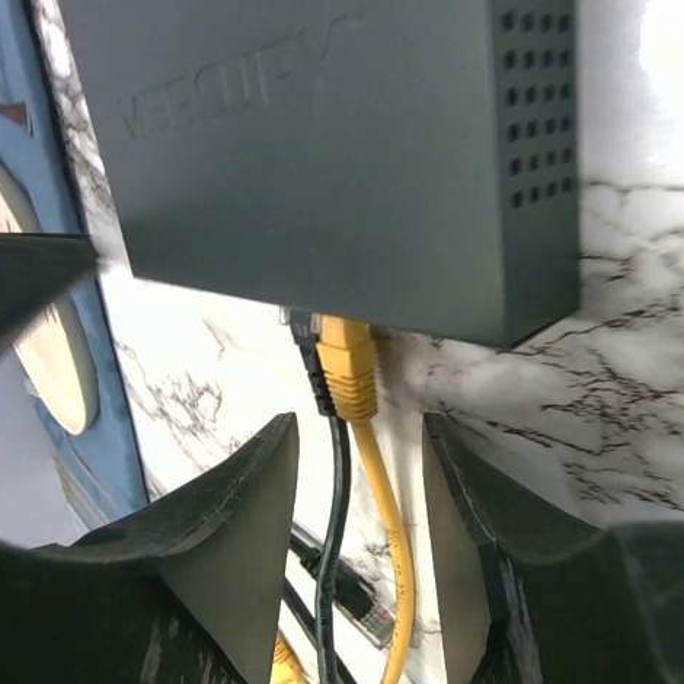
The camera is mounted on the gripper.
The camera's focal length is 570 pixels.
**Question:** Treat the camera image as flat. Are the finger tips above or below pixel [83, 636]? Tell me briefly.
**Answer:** In the camera image, the finger tips are above pixel [83, 636].

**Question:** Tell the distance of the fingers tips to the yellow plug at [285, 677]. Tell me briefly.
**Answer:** 20.8 cm.

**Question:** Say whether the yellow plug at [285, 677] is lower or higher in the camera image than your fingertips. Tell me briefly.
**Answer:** The yellow plug at [285, 677] is lower in the camera image.

